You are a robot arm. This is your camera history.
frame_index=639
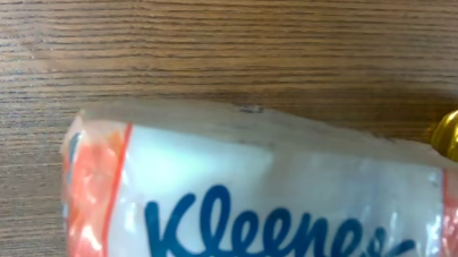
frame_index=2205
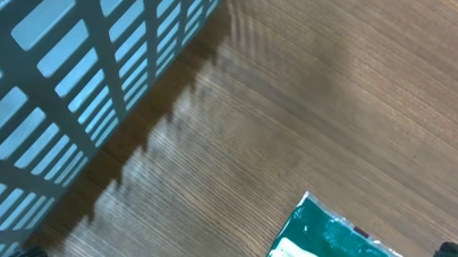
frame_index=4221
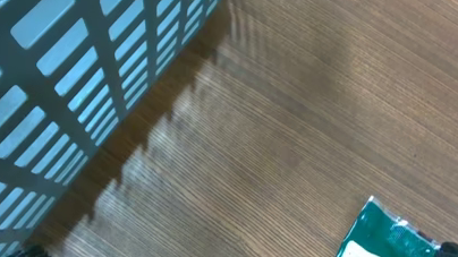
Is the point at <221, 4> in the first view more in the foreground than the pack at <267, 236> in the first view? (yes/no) no
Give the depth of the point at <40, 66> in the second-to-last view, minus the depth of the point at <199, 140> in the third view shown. -19.9 centimeters
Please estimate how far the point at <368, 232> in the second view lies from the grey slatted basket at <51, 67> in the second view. 29.0 centimeters
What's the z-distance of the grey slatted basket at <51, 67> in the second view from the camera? 15.4 centimeters
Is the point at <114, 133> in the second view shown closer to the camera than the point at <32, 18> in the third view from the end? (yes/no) no
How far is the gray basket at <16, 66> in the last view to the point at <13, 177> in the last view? 7.7 centimeters
